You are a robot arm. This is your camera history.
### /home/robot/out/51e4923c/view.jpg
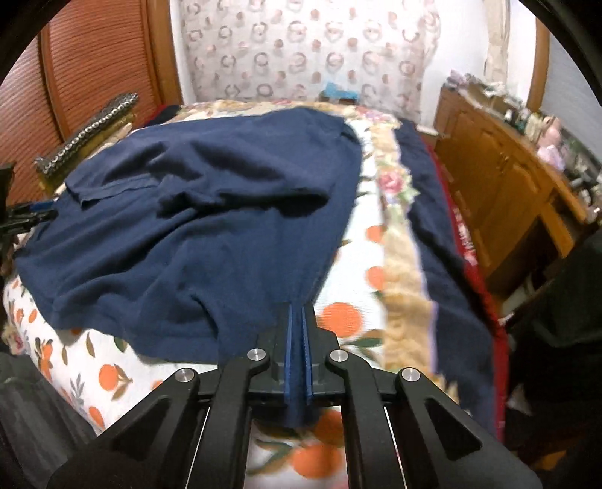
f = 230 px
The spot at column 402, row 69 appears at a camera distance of 52.4 inches.
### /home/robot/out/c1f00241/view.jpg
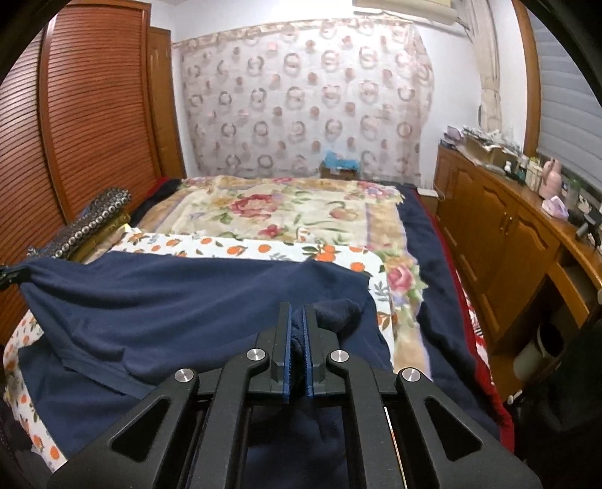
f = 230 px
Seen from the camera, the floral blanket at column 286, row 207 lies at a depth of 43.9 inches.
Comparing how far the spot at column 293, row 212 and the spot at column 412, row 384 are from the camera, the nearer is the spot at column 412, row 384.
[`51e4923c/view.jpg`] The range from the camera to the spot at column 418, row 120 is 64.6 inches.
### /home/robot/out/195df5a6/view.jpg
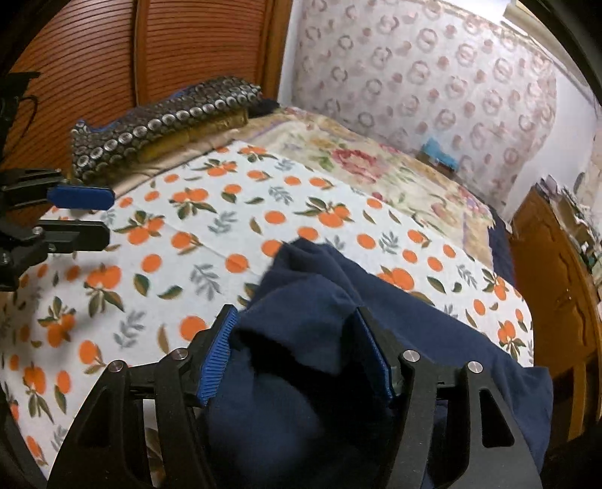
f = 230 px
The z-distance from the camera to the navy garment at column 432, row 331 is 6.2 inches.
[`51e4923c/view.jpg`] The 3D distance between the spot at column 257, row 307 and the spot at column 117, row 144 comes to 14.9 inches.
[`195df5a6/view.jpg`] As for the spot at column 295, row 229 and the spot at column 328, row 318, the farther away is the spot at column 295, row 229.
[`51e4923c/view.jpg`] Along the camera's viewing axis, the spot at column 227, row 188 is 7.6 inches out.
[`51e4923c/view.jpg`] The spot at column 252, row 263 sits 6.2 inches from the camera.
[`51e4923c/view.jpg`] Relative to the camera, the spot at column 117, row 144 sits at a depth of 10.9 inches.
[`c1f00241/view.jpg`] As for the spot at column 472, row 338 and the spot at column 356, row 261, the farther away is the spot at column 472, row 338.
